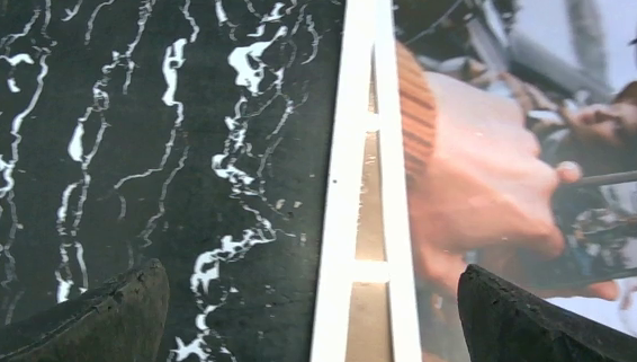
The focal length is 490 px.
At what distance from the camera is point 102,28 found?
1.182ft

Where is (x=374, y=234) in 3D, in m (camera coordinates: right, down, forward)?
(0.037, 0.036, 0.324)

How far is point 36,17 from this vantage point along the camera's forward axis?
360 mm

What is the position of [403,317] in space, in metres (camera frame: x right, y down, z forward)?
(0.055, 0.088, 0.307)

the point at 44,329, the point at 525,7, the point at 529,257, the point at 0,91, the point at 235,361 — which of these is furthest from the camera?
the point at 525,7

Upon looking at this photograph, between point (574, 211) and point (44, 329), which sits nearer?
point (44, 329)

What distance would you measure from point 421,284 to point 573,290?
0.10 m

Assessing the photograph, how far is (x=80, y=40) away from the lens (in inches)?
14.06

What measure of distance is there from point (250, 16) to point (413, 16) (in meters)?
0.12

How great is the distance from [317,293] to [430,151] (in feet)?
0.41

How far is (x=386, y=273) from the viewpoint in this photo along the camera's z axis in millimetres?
316

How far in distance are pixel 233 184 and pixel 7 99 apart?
0.17m

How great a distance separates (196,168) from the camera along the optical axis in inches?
13.20

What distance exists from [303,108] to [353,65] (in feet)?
0.15

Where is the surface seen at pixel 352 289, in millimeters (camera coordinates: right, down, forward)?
(22, 70, 312)

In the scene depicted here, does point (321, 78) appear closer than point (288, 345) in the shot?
No

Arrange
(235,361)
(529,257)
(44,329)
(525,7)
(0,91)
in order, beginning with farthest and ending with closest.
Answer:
1. (525,7)
2. (0,91)
3. (529,257)
4. (235,361)
5. (44,329)

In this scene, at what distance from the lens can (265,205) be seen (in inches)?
13.01

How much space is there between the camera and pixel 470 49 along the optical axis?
1.193 feet

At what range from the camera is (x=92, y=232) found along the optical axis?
32.0 centimetres

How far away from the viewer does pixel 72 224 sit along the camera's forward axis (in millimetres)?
321

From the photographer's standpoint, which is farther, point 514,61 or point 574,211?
point 514,61

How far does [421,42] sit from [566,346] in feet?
1.01
